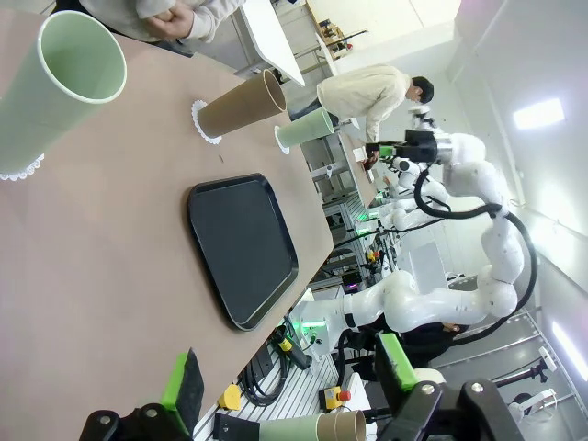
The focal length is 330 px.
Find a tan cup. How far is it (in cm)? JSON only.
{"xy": [255, 100], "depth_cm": 56.2}
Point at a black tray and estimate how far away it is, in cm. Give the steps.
Location: (235, 220)
Edge pixels: (220, 181), (269, 310)
Span in pixels = √((269 - 220)² + (310 - 181)²) = 138 px
Real span ≈ 26.4 cm
Distance from the camera = focal length · real span / span in pixels = 330 · 26.4 / 138 = 63.1 cm
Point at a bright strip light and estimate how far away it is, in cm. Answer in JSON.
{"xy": [566, 344], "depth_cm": 265.3}
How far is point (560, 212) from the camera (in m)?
2.575
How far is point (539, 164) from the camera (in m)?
2.790
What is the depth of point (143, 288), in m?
0.381
